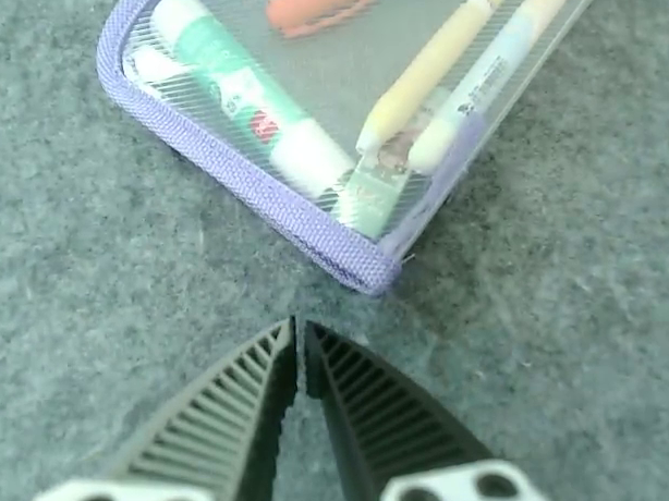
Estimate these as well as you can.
> quick q: the spot at (x=584, y=24) farther from cam than the spot at (x=667, y=316)?
Yes
> farther from camera: the spot at (x=165, y=440) or the spot at (x=289, y=88)?
The spot at (x=289, y=88)
> Quick sanity check: the spot at (x=505, y=209) more than 10 inches out from the camera?
No
> If you stretched a string from the spot at (x=667, y=316) straight to the spot at (x=10, y=489), how long would it be? (Unit: inches)
8.1 inches
